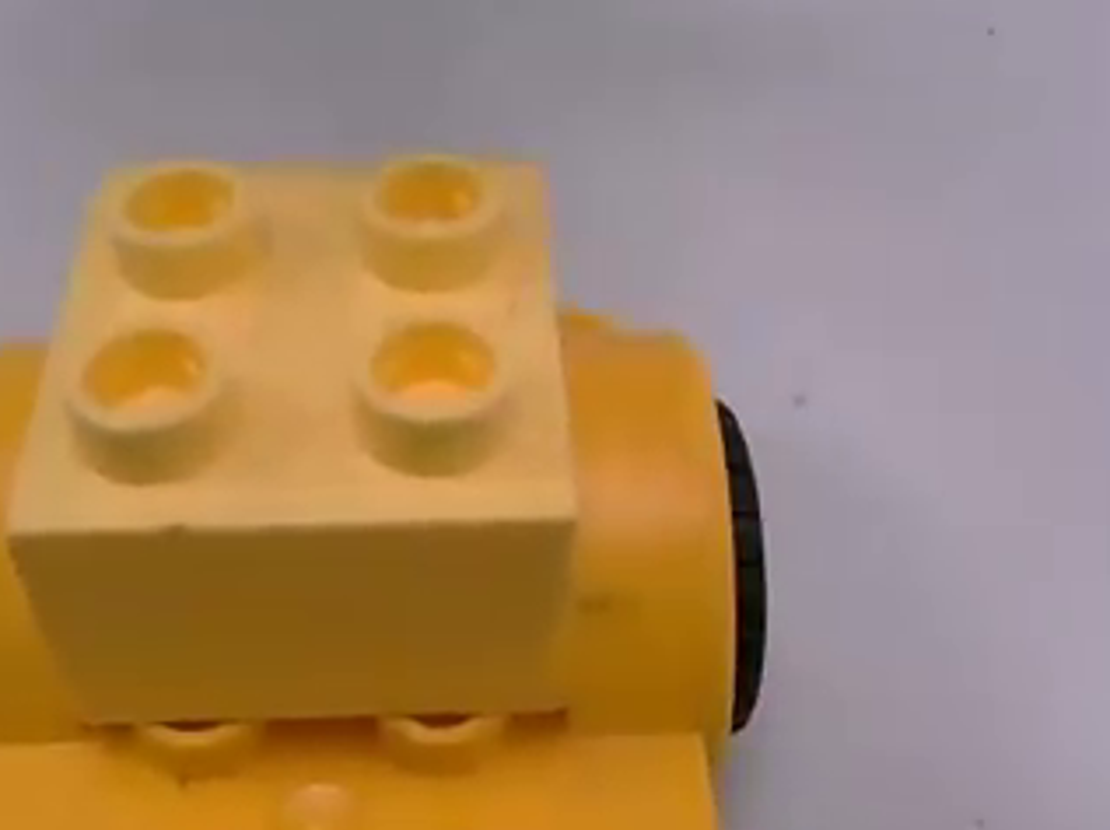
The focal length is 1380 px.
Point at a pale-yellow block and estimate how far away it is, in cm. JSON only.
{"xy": [292, 499], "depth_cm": 8.0}
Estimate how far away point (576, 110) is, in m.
0.17
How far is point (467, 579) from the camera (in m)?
0.08
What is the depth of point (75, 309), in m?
0.09
